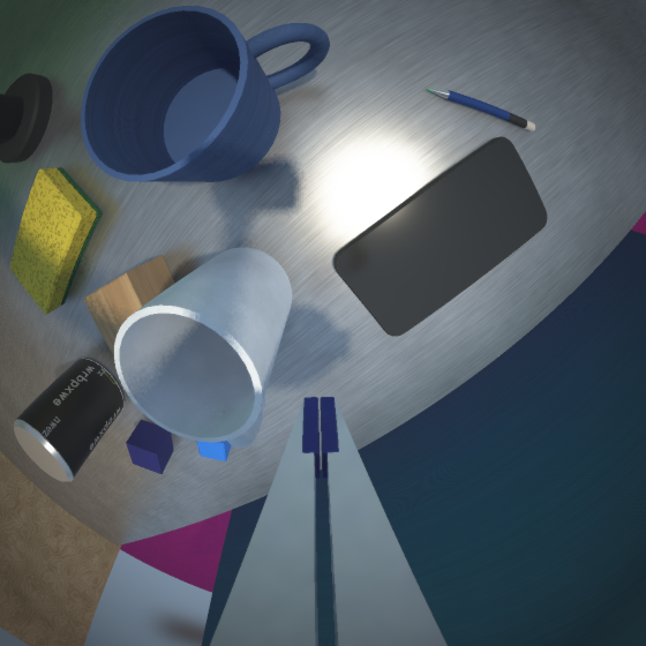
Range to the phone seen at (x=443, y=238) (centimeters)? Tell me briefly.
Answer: Somewhere near 18.0 cm.
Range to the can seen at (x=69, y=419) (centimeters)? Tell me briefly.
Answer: Somewhere near 17.6 cm.
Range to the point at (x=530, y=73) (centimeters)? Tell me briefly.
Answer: Somewhere near 12.7 cm.
